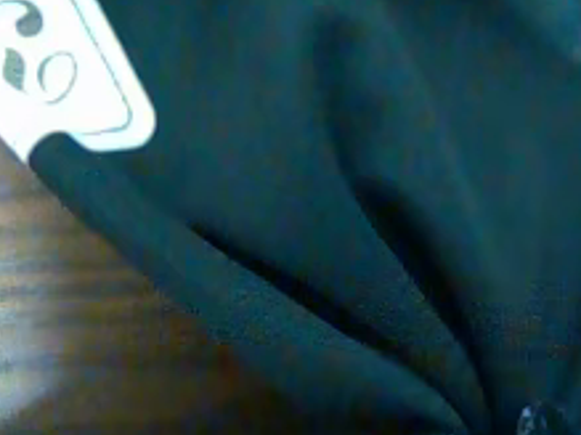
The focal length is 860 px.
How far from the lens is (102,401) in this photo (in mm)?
148

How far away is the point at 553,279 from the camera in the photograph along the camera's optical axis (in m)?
0.142

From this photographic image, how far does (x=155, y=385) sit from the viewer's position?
14.8 centimetres

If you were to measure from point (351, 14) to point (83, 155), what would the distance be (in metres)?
0.046

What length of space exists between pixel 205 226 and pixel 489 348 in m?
0.050

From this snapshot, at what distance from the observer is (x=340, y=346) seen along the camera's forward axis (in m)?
0.135

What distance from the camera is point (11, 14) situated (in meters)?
0.131

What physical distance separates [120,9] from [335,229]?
0.151ft

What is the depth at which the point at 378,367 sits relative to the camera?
13.4cm

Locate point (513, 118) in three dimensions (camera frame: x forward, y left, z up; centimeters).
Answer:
(14.4, -3.8, 1.7)

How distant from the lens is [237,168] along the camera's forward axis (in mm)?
138

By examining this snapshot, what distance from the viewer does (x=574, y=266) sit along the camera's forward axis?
142mm

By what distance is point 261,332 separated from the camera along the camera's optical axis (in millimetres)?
135

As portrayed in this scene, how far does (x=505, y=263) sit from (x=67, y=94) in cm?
7.2

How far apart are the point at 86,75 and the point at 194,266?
1.26 inches

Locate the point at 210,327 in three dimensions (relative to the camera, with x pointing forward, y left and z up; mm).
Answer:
(138, 11, -16)

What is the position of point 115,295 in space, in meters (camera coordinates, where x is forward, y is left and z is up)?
(0.147, 0.026, -0.012)

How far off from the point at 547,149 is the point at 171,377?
72 mm
